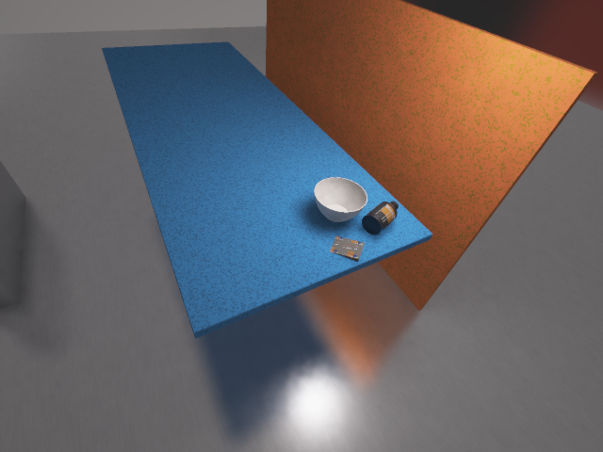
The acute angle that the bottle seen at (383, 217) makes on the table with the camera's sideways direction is 47°.
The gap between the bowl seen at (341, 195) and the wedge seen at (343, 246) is 5 cm.
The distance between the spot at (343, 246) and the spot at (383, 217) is 15 cm.
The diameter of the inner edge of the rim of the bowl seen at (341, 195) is 16 cm.
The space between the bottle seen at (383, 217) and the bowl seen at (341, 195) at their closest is 2 cm.
